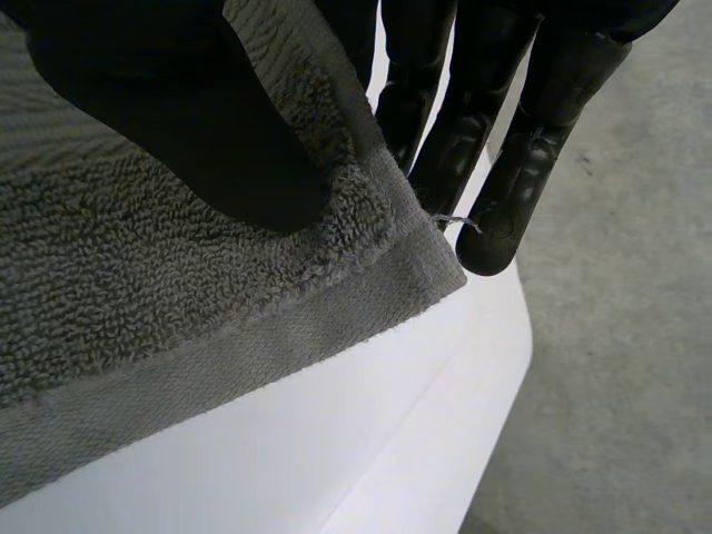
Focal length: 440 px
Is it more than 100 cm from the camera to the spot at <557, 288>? No
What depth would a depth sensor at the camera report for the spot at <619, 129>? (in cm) 49.3
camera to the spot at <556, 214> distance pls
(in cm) 56.0
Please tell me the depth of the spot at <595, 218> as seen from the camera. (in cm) 53.7
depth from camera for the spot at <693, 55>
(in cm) 43.7
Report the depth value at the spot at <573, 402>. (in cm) 62.6
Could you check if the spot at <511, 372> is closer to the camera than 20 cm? No
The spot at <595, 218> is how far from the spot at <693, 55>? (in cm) 18.9
